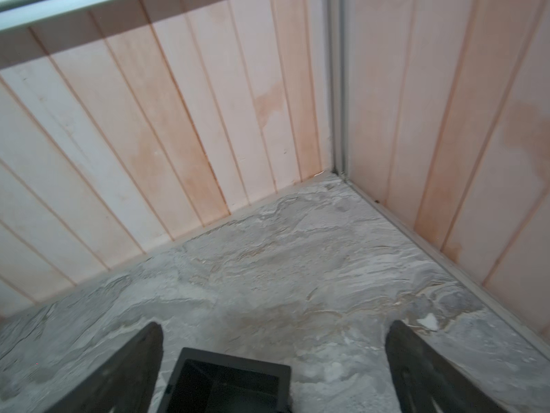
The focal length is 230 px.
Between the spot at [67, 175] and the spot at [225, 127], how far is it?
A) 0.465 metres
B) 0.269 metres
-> B)
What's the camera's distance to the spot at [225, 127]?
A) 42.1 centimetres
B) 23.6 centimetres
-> A)
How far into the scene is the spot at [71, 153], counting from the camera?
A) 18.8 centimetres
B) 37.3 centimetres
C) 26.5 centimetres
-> B)
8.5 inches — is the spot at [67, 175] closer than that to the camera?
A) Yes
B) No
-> B)
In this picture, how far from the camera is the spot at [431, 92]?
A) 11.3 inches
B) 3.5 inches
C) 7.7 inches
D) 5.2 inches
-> A)
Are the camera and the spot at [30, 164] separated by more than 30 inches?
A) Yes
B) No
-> B)
